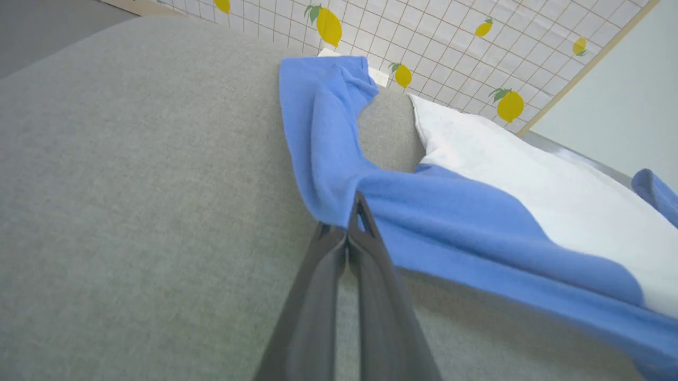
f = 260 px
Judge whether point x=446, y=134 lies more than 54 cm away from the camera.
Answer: no
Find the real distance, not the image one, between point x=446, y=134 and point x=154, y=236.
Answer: 27.1 cm
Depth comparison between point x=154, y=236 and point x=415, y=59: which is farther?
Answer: point x=415, y=59
